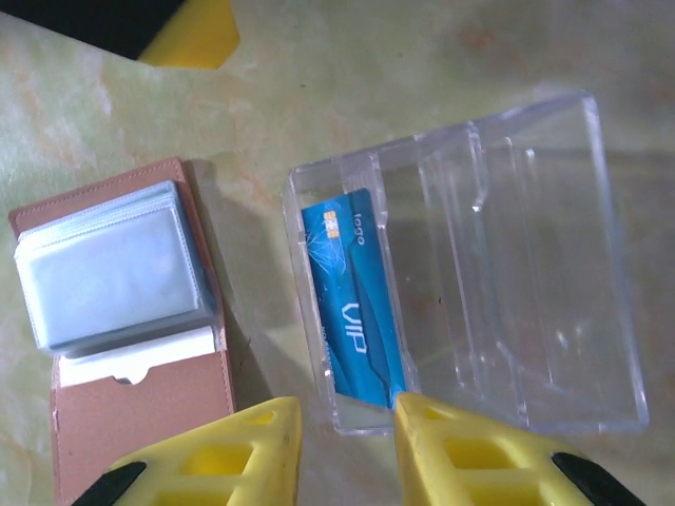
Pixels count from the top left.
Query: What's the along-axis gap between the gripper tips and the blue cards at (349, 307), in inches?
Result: 3.0 in forward.
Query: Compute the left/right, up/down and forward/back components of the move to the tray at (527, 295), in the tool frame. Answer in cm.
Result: The hand-frame displacement from the fingertips to the tray at (527, 295) is 8.3 cm to the right, 2.3 cm down and 9.1 cm forward.
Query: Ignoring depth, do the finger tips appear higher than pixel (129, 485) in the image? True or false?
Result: True.
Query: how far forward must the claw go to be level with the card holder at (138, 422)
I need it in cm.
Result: The card holder at (138, 422) is 8.0 cm ahead.
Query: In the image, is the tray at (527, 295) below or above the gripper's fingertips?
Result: The tray at (527, 295) appears above the gripper's fingertips in the image.
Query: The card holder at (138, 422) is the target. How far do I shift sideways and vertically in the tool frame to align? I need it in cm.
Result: The alignment correction needed for the card holder at (138, 422) in the gripper's own frame is 10.3 cm to the left and 8.9 cm down.
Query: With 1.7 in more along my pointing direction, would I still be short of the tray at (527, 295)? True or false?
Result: true
